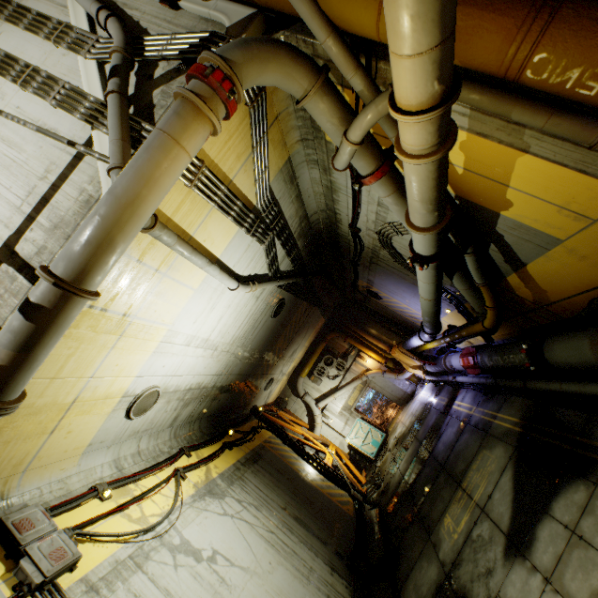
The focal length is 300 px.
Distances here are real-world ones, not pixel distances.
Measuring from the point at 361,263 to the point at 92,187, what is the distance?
8.86 m

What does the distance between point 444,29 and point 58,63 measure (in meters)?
6.04

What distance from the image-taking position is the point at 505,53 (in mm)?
2842

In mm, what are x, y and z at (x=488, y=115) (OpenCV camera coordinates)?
(2349, -2269, 3727)

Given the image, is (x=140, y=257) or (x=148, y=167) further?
(x=140, y=257)

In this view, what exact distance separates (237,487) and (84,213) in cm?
808

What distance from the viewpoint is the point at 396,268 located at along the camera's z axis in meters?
9.76

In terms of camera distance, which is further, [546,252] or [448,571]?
[448,571]

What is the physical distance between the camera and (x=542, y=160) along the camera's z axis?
3829 millimetres

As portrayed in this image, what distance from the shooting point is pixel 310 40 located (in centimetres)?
424

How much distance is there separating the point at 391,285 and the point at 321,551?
28.6 ft

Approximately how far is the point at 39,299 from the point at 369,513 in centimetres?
1400

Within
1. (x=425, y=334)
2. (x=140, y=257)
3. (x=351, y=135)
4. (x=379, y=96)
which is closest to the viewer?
(x=379, y=96)

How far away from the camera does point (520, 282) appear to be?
21.2ft

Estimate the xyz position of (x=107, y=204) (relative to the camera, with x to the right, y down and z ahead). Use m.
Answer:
(-2.11, -1.05, 3.31)

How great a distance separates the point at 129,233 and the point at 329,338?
1791 cm

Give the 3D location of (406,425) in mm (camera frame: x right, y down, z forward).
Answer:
(5673, 6710, 15923)

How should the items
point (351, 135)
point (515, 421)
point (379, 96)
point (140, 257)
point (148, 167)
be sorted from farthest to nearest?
point (515, 421) > point (140, 257) > point (351, 135) > point (379, 96) > point (148, 167)

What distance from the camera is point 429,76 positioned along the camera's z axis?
8.20 feet

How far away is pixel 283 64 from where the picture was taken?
3843 millimetres

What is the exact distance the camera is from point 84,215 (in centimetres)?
410

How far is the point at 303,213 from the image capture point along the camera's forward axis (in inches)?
342

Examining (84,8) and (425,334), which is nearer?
(84,8)
